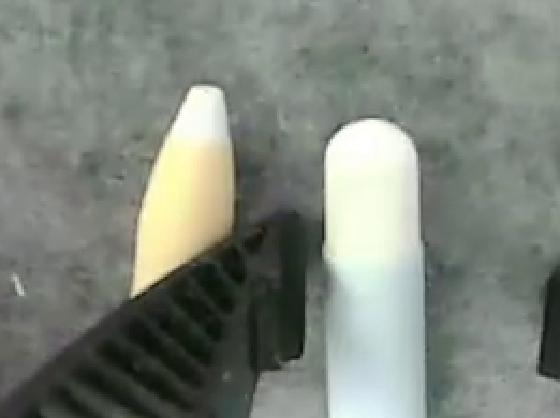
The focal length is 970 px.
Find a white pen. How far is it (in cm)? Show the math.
Position in the image: (372, 247)
Edges: (326, 361), (423, 359)
Apparent span = sqrt((423 - 326)**2 + (361 - 359)**2) = 97 px
Actual span ~ 1.3 cm
Distance from the camera = focal length * actual span / apparent span = 970 * 1.3 / 97 = 13.0 cm
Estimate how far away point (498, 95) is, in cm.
12.4
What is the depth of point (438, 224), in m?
0.128
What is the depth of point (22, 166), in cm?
12.8
